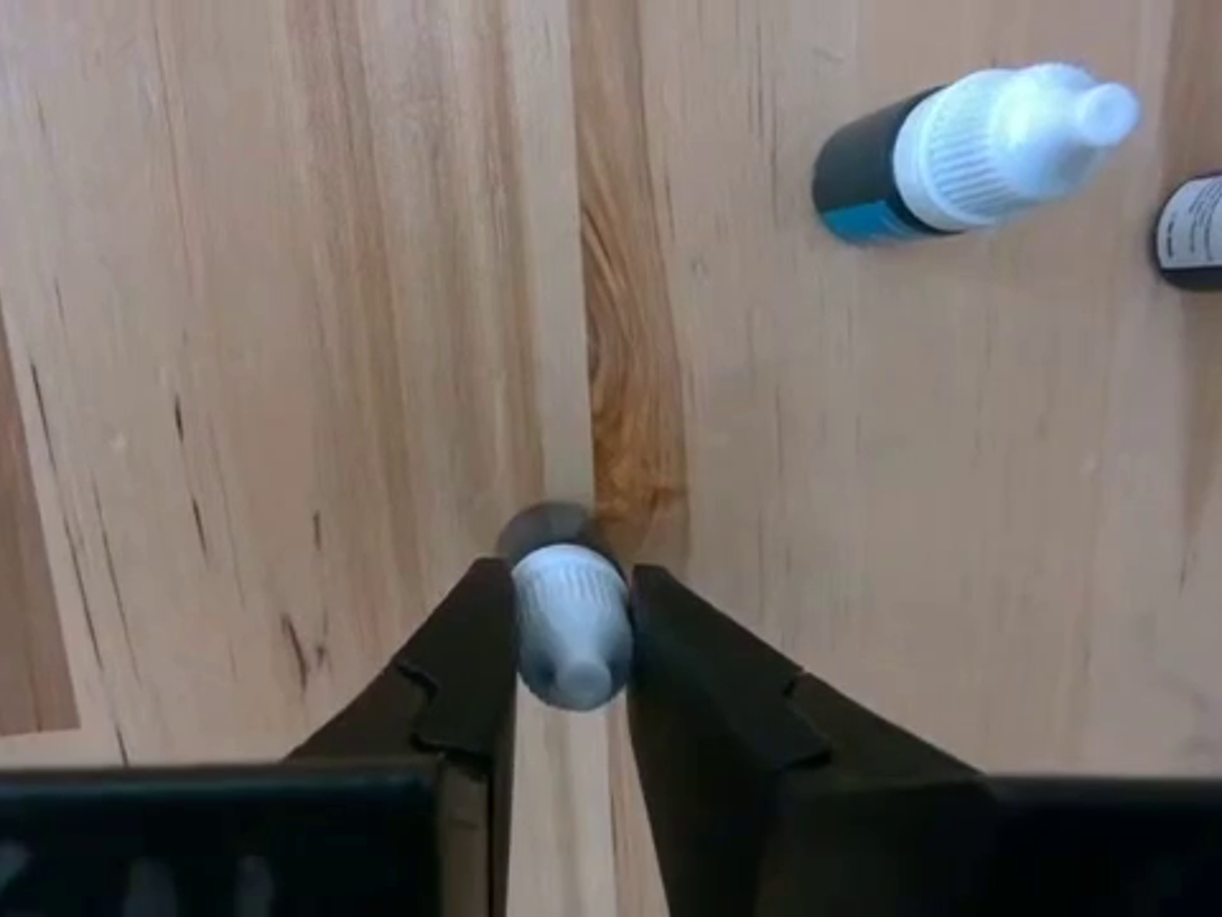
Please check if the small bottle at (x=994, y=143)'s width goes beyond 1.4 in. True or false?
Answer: false
